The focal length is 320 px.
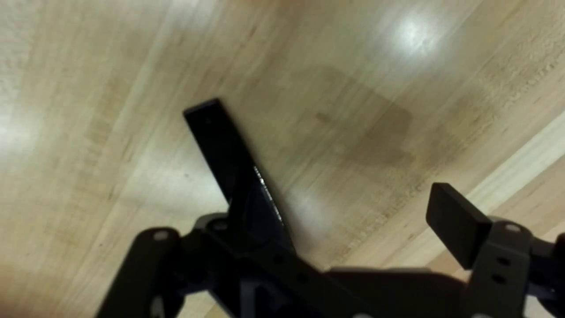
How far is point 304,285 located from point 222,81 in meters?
0.087

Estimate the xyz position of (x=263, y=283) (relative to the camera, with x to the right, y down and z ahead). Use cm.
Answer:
(-0.5, 3.3, 8.6)

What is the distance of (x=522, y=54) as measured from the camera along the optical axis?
0.140 meters

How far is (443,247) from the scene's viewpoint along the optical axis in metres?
0.207

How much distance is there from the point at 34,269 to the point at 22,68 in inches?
4.53

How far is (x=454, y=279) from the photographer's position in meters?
0.092

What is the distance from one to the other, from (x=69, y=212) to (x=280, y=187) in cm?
10.3

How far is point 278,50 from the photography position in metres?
0.127

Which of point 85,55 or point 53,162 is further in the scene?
point 53,162

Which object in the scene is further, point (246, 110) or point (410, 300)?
point (246, 110)

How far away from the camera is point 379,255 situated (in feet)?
0.670

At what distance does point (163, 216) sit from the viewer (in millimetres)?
166

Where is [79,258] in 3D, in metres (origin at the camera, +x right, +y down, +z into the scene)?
(-0.110, 0.054, 0.175)

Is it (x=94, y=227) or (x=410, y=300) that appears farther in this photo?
(x=94, y=227)

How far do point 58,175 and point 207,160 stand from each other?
0.067 metres

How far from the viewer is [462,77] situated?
142 mm

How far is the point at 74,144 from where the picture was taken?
139mm

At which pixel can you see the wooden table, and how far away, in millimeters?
(353, 119), 148 millimeters
